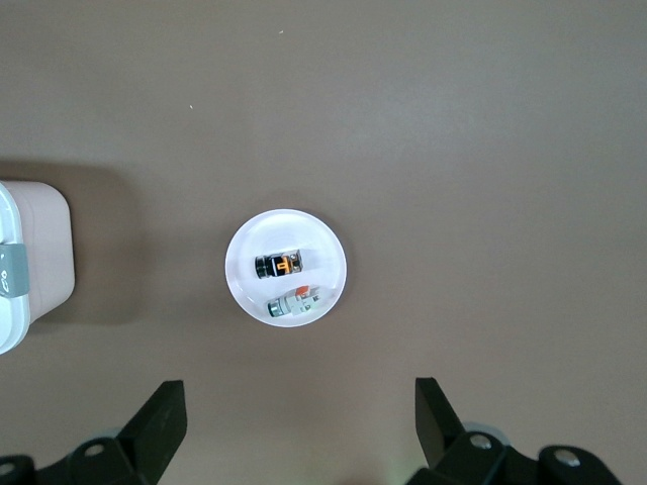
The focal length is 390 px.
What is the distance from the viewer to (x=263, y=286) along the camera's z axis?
0.611 meters

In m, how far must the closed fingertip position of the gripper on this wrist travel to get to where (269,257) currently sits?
0.430

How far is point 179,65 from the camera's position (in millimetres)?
560

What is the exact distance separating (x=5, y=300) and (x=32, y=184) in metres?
0.178

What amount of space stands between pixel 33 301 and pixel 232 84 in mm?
398

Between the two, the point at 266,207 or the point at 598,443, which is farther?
the point at 598,443

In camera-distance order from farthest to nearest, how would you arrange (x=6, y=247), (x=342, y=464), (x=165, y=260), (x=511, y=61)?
(x=342, y=464)
(x=165, y=260)
(x=511, y=61)
(x=6, y=247)

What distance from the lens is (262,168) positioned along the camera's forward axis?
58.3 cm

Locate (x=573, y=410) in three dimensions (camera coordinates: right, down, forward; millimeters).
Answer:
(407, 274, 636)

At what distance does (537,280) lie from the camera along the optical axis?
1.961 ft

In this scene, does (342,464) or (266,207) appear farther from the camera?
(342,464)

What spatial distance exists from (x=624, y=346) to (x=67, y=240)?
880mm

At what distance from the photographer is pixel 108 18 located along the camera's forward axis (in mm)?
552

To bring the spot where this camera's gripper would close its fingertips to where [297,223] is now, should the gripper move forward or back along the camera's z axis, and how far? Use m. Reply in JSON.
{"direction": "forward", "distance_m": 0.425}

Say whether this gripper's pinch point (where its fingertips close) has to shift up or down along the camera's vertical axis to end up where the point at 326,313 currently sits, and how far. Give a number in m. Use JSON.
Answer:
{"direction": "down", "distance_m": 0.051}

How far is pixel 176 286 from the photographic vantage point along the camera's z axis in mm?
623

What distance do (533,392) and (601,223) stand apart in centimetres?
28.7

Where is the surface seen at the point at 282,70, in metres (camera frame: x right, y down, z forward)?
(-0.062, -0.248, 0.556)

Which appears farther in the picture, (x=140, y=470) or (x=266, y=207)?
(x=266, y=207)

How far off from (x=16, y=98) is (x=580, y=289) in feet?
2.955

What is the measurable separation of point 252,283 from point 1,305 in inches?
12.28

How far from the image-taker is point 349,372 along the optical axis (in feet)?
2.096

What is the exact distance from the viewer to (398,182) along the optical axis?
579 mm

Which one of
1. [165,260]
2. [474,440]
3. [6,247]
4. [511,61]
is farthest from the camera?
[165,260]

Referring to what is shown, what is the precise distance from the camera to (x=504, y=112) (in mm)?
554

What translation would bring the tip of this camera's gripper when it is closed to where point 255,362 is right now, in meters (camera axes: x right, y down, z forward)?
(-0.105, 0.135, 0.478)

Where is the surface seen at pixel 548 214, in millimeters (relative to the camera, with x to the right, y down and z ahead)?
(331, -44, 578)
